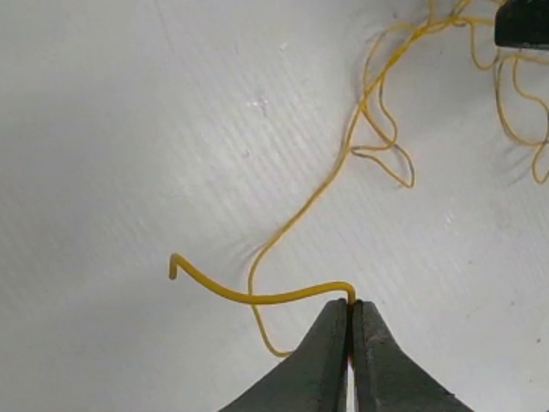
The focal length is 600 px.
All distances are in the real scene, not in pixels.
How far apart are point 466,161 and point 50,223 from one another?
19.4cm

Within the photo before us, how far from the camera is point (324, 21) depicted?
0.902ft

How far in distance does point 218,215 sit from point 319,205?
0.047m

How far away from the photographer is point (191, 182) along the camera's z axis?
0.264 metres

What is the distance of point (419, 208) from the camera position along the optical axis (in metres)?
0.290

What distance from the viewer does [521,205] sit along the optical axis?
0.995 feet

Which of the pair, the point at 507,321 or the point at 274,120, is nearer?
the point at 274,120

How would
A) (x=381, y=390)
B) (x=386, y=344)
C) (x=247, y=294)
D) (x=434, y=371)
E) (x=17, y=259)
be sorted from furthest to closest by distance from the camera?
(x=434, y=371), (x=247, y=294), (x=17, y=259), (x=386, y=344), (x=381, y=390)

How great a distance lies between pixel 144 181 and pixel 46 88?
0.051 meters

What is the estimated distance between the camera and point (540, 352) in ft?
1.019

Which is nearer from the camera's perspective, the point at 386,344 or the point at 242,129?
the point at 386,344

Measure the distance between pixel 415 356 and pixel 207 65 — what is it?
17.1cm

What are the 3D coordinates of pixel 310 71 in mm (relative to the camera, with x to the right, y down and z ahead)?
(17, -60, 274)

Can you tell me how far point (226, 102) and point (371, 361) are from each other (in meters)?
0.186

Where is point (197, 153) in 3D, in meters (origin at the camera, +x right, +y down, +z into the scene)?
(-0.032, -0.022, 0.265)

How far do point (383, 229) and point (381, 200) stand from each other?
1.4 centimetres

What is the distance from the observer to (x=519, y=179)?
0.992ft

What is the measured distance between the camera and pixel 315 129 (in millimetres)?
276

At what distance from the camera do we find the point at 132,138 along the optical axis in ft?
0.847

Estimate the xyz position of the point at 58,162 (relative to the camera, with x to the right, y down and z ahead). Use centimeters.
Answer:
(-8.6, -1.7, 25.2)

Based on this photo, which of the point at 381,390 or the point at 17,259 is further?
the point at 17,259

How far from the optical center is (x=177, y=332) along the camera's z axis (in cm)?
26.5

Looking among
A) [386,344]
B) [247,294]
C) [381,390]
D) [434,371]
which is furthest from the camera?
[434,371]
